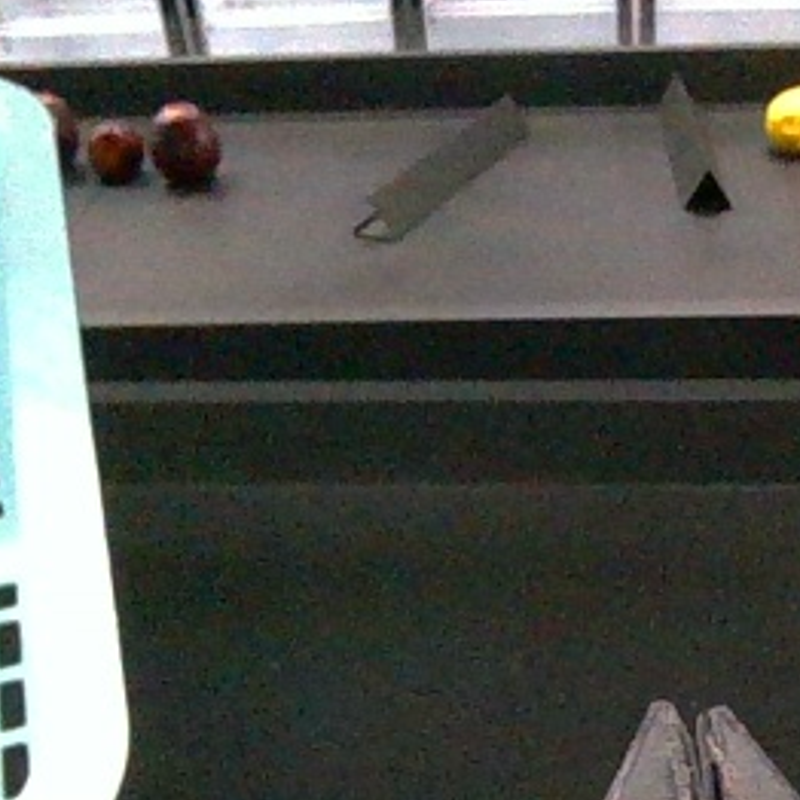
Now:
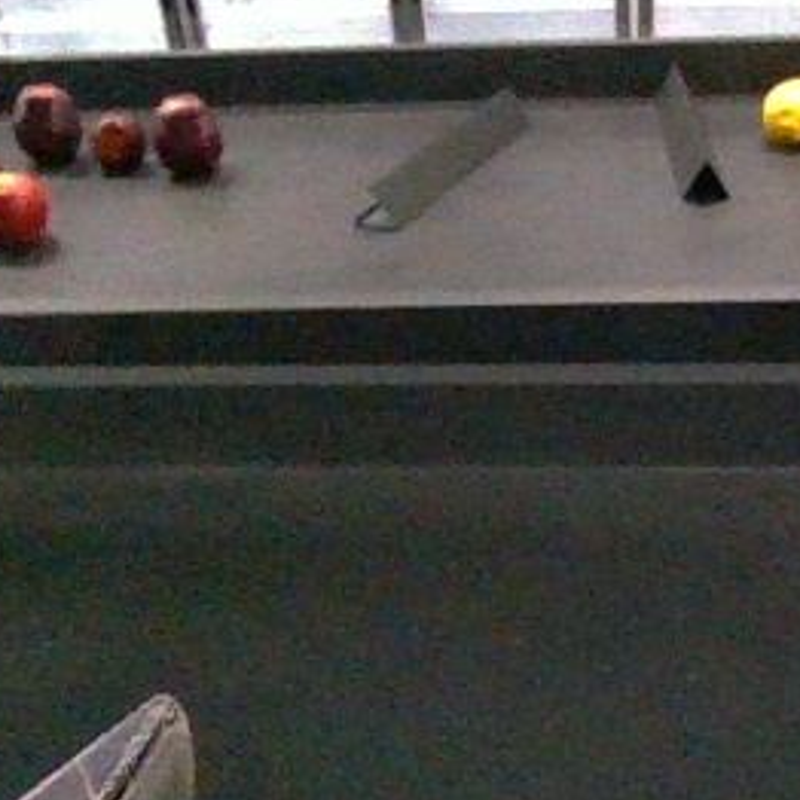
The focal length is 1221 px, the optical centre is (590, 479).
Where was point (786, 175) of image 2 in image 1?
[789, 184]
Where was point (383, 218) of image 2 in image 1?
[381, 228]
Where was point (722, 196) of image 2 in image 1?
[724, 206]
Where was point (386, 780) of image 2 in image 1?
out of view
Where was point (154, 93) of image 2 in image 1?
[152, 100]
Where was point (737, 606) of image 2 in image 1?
[743, 627]
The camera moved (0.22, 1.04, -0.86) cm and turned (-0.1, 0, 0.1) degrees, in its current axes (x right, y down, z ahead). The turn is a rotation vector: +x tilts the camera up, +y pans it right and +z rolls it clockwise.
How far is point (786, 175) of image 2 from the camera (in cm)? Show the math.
In image 1: (789, 184)
Lens distortion: small
Without the rotation = (789, 184) rotated by (0.1, 0, -0.1) degrees = (789, 181)
Disparity in y = 181 - 175 = 6 px, too small to triangulate
Estimated depth: about 129.8 cm
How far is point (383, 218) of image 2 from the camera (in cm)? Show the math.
In image 1: (381, 228)
Lens distortion: small
Without the rotation = (381, 228) rotated by (0.1, 0, -0.1) degrees = (380, 226)
Disparity in y = 226 - 218 = 8 px, too small to triangulate
Estimated depth: about 121.6 cm
